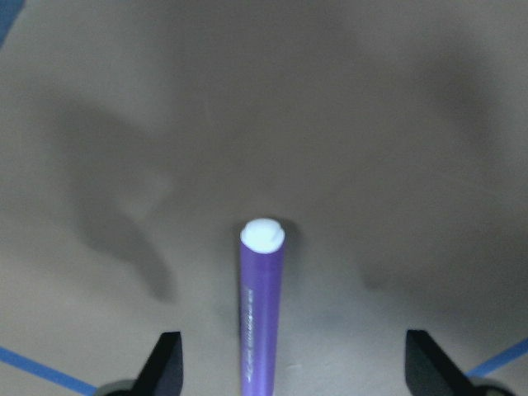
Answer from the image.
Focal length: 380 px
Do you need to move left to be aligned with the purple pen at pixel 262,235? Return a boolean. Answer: true
